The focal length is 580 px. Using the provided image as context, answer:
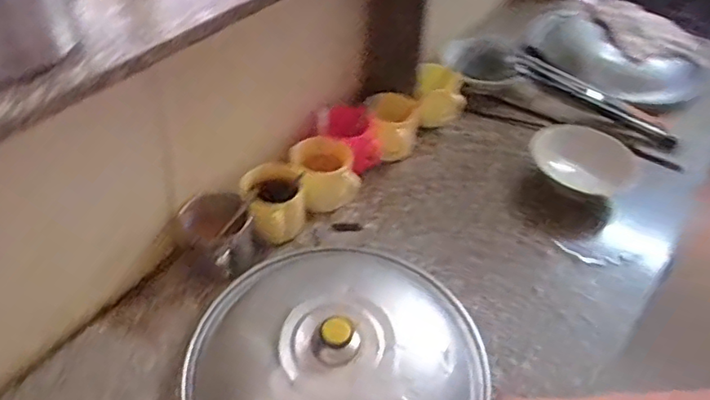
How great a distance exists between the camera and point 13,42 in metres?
0.483

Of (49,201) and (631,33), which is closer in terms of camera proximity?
(49,201)

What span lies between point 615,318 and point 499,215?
0.842 feet

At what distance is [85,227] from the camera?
91.9 cm

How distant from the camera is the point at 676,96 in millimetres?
1439

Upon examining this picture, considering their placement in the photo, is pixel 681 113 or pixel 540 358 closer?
pixel 540 358

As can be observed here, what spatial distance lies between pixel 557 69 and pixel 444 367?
2.841 feet

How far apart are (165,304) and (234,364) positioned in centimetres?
24.0

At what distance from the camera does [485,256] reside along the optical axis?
989 mm

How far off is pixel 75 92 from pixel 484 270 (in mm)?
692

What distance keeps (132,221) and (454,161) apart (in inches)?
23.91

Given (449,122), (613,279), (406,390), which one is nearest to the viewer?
(406,390)

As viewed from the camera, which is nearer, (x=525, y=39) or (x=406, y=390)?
(x=406, y=390)

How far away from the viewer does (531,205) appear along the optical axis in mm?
1071

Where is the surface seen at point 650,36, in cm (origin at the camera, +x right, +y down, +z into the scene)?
(78.2, -43.2, 152.3)

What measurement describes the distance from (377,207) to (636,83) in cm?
84.1

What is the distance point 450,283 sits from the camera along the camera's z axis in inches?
37.07

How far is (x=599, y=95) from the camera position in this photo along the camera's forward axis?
1.344 m

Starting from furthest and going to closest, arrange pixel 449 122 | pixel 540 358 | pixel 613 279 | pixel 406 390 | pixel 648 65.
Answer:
pixel 648 65, pixel 449 122, pixel 613 279, pixel 540 358, pixel 406 390

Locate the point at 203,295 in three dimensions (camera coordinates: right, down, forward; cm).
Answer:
(-23.4, 14.7, 89.0)

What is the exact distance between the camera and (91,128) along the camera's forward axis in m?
0.873

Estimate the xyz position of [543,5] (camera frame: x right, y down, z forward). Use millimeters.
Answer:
(565, -584, 1730)

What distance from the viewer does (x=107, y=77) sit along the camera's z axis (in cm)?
52.3
